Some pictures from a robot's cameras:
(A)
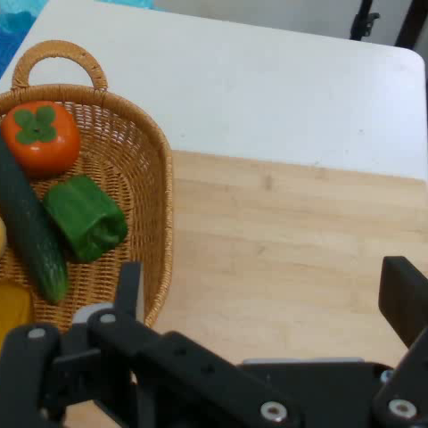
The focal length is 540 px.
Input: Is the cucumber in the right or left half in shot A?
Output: left
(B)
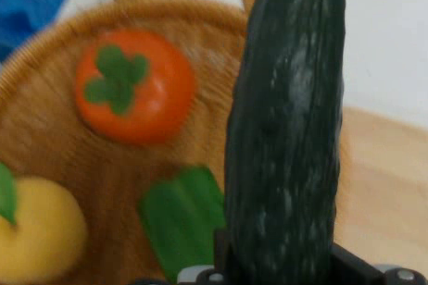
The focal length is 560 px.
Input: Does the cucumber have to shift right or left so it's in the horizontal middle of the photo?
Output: left
